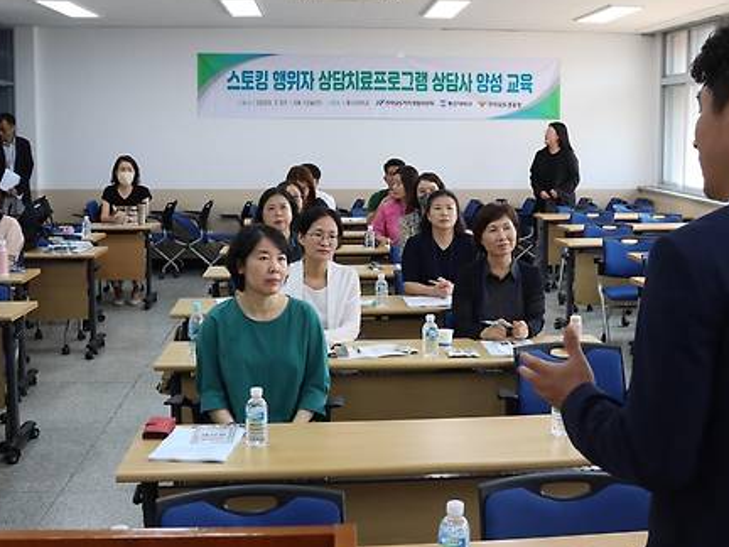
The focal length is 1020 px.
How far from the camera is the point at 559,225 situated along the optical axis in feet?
36.5

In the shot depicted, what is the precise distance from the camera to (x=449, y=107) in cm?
1383

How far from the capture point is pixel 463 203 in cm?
1406

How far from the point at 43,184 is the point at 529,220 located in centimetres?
644

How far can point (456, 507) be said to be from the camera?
2.36 m

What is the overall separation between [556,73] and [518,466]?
1139 centimetres

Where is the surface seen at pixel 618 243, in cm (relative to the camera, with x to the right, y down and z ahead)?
(213, -25, 847)

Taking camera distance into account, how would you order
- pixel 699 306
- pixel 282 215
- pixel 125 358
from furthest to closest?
pixel 125 358 > pixel 282 215 > pixel 699 306

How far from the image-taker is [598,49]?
45.9 ft

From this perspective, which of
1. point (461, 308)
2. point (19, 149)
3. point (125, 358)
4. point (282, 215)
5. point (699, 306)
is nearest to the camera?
point (699, 306)

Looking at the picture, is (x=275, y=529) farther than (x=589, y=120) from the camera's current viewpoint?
No

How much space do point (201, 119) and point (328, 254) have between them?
29.0 feet

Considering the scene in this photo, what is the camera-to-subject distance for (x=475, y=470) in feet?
10.4

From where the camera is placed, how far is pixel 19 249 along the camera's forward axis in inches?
304

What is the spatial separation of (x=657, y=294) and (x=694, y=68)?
0.37 metres

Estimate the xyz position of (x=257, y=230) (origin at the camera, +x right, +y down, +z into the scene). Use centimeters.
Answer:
(-44, -18, 419)

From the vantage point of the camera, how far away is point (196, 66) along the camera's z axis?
13630 millimetres

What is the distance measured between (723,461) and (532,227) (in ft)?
37.4

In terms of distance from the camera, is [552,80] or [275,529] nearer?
[275,529]

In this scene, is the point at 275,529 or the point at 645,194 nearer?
the point at 275,529

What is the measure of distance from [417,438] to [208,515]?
42.3 inches

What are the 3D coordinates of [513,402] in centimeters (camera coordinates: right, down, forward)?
(63, 54, 426)

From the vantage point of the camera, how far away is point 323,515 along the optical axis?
2537mm
